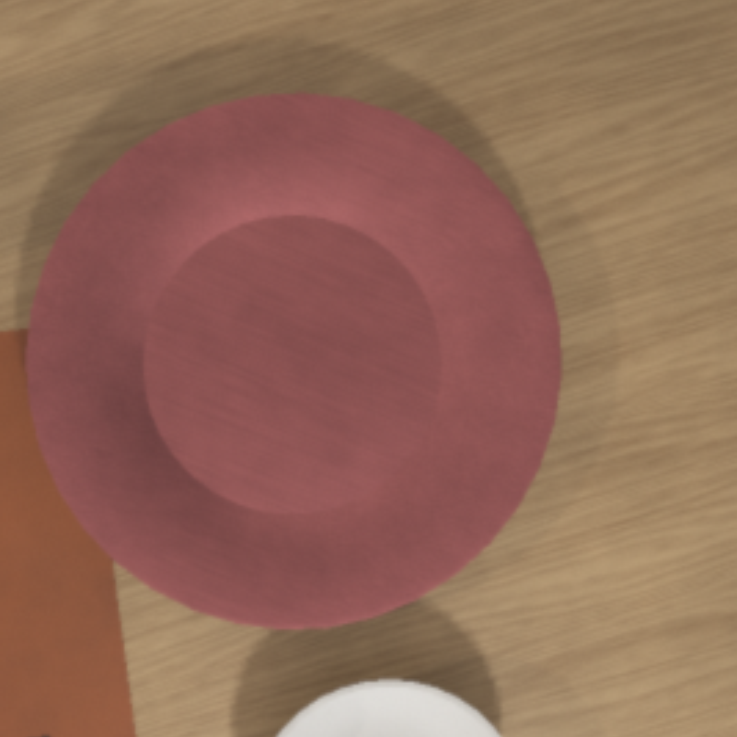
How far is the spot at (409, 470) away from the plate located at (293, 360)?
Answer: Taking depth into account, the spot at (409, 470) and the plate located at (293, 360) are 0.076 meters apart.
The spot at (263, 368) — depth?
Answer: Judging by eye, the spot at (263, 368) is 0.384 meters from the camera.
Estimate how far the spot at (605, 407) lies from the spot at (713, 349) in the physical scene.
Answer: Between the spot at (713, 349) and the spot at (605, 407), the distance is 0.058 meters.
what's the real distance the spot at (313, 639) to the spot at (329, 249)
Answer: The distance from the spot at (313, 639) to the spot at (329, 249) is 0.188 meters.
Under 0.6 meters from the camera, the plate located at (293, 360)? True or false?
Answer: True.
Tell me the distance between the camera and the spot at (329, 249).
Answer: The range from the camera to the spot at (329, 249) is 0.389 meters.
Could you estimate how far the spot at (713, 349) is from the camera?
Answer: The spot at (713, 349) appears at a camera distance of 0.421 meters.
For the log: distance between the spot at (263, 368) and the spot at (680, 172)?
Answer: Going straight from the spot at (263, 368) to the spot at (680, 172) covers 0.217 meters.
